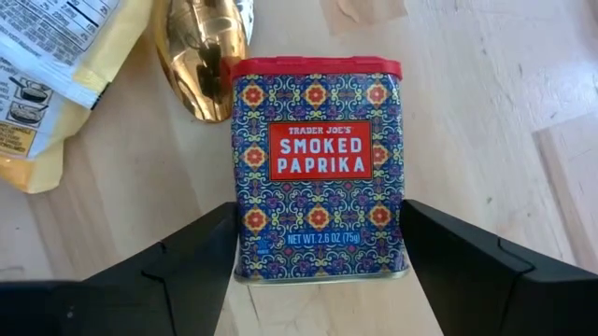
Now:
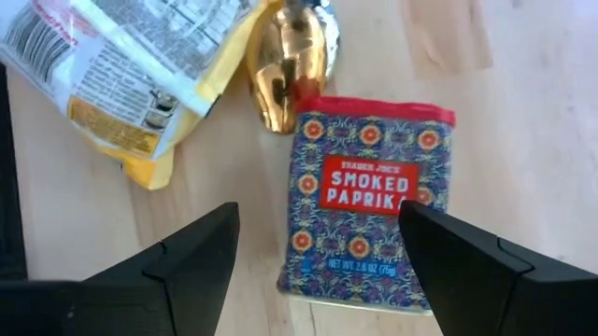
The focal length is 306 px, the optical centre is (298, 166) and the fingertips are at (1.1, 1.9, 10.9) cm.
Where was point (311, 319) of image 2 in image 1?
[251, 302]
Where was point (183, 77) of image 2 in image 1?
[53, 62]
